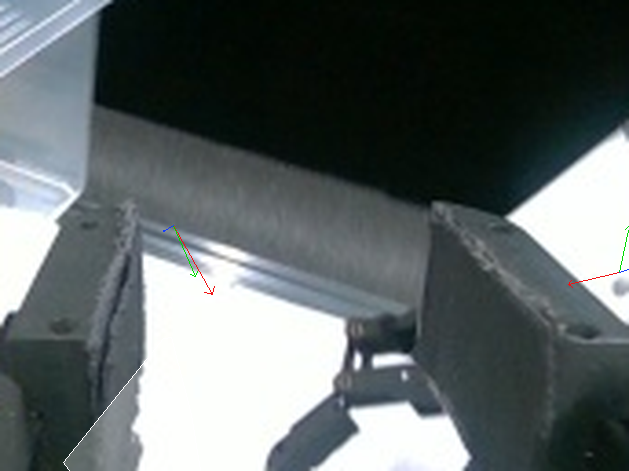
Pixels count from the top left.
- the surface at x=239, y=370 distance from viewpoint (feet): 1.5
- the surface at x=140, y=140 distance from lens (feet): 4.9
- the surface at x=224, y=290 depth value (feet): 1.7
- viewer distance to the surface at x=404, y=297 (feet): 4.9
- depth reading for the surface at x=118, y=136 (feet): 4.9
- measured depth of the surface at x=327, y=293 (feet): 4.9
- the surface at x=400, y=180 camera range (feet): 4.9
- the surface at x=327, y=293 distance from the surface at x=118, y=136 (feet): 1.6
